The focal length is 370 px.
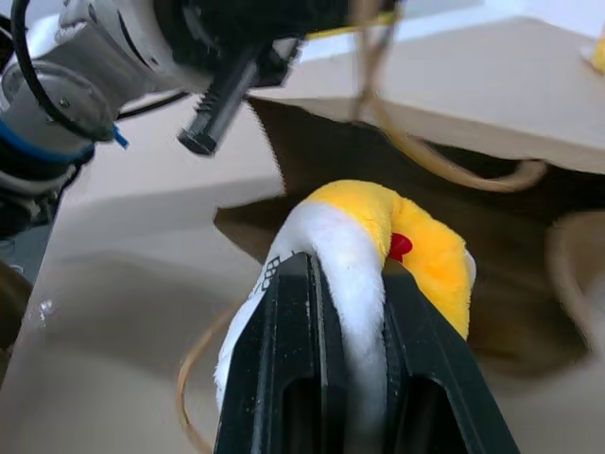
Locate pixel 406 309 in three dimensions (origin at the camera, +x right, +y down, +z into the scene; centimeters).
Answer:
(1.9, 1.5, 6.6)

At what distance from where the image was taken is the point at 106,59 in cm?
19.0

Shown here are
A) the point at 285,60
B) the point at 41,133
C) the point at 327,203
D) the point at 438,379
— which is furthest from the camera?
the point at 41,133

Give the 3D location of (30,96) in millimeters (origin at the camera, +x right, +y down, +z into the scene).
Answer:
(-143, -71, 196)

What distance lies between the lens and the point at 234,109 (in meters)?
0.14

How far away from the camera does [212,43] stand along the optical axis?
0.15m

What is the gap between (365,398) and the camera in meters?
0.06

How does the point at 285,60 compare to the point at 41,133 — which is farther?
the point at 41,133

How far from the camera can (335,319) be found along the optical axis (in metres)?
0.07

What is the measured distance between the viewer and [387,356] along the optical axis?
6.2 centimetres

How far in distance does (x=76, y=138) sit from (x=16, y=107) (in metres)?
0.03

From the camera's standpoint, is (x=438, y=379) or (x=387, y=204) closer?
(x=438, y=379)

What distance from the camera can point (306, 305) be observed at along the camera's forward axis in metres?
0.07

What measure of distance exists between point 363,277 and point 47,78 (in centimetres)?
20.1

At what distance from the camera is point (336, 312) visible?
0.07 metres

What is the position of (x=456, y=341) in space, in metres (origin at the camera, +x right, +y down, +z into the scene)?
(0.026, 0.019, 0.062)

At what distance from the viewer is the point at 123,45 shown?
183 millimetres

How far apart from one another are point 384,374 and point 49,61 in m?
0.22

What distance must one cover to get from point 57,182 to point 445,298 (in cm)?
26.4

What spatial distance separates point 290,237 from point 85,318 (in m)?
0.25

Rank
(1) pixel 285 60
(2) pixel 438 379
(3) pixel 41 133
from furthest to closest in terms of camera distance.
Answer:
1. (3) pixel 41 133
2. (1) pixel 285 60
3. (2) pixel 438 379
